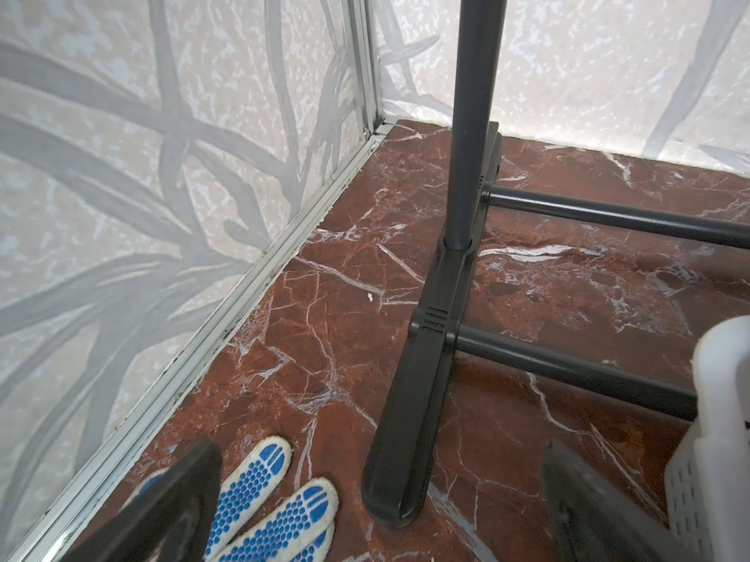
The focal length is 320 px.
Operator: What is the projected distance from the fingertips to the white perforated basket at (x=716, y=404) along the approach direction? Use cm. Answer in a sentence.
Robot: Moving straight along its axis, the tool tip reaches the level of the white perforated basket at (x=716, y=404) after 2.7 centimetres.
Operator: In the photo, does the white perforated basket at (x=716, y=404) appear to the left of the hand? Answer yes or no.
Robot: no
